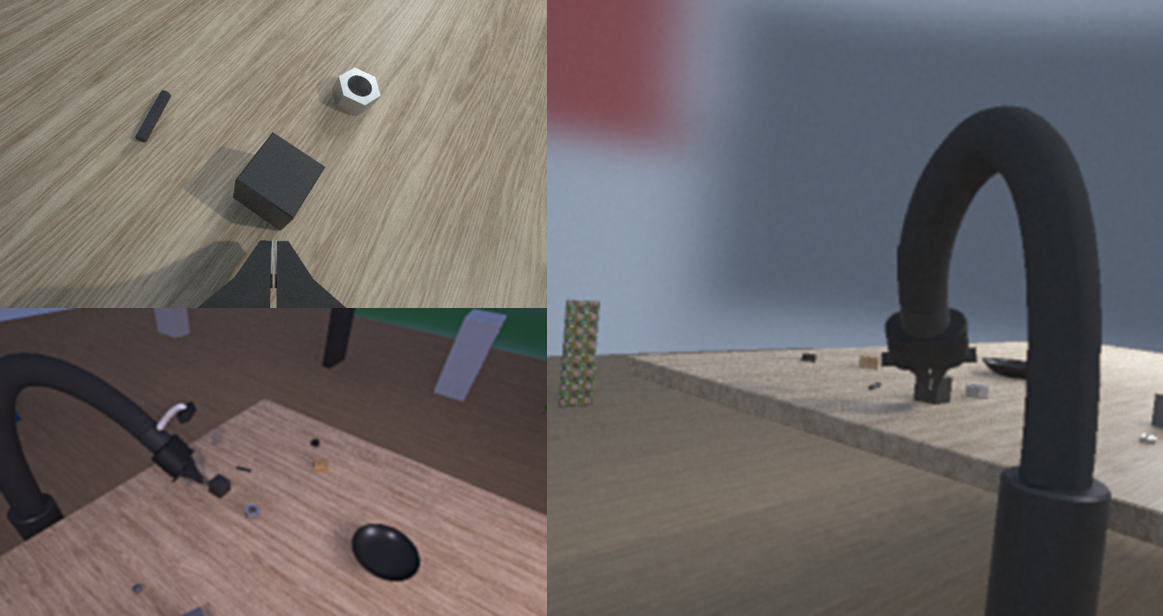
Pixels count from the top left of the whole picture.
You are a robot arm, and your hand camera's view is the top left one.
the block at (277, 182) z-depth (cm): 16
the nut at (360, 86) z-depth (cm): 25
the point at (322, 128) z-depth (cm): 23
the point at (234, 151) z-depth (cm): 21
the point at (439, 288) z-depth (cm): 19
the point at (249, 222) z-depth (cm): 19
